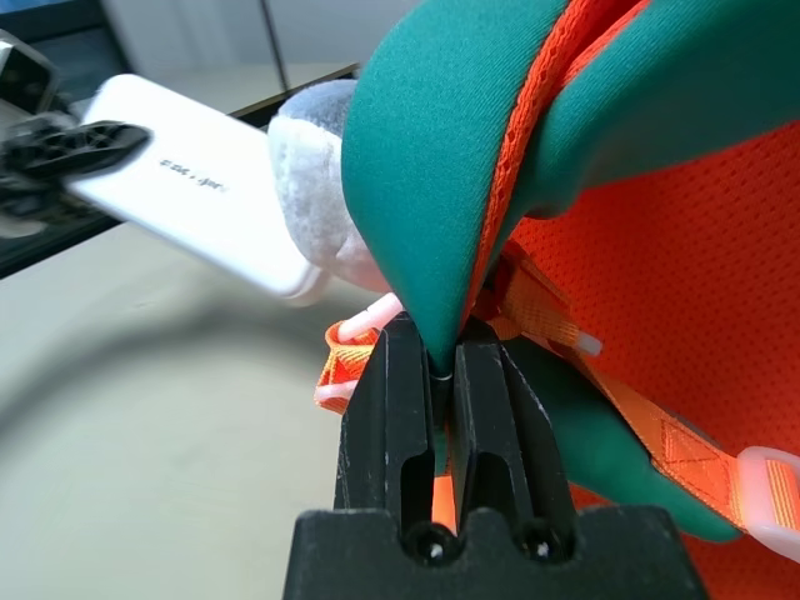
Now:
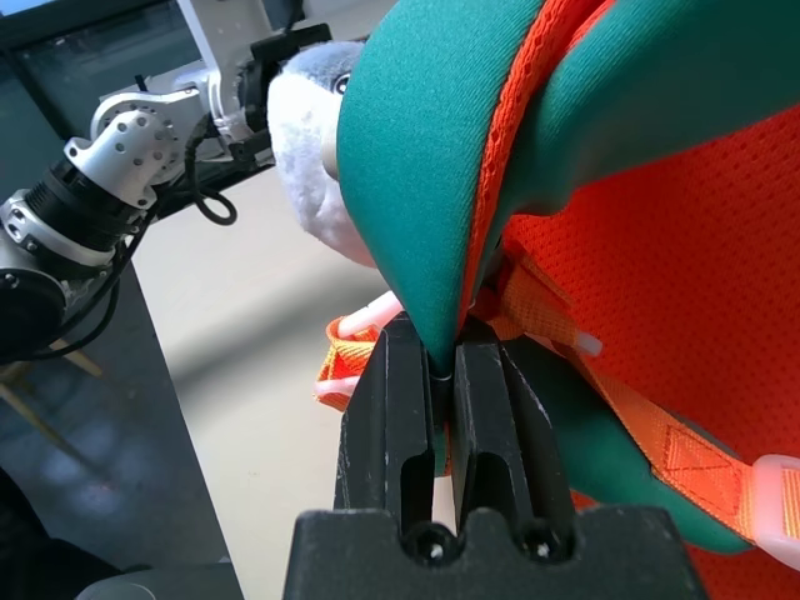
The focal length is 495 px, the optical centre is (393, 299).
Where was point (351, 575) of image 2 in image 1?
on the gripper
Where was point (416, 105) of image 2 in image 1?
moved
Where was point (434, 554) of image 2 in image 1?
on the gripper
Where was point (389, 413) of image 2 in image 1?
on the gripper
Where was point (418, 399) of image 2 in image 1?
on the gripper
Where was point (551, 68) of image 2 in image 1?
moved
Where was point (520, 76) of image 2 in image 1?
moved
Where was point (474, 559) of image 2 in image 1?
on the gripper
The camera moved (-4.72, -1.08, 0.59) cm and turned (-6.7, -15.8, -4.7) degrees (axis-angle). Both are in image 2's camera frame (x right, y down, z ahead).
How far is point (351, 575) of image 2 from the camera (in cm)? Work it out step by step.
Match in image 1: it moves with the camera, so can't triangulate
Estimated depth ≈ 5.6 cm
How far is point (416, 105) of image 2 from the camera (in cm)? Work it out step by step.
Match in image 1: it moved, so can't triangulate
Estimated depth ≈ 9.1 cm
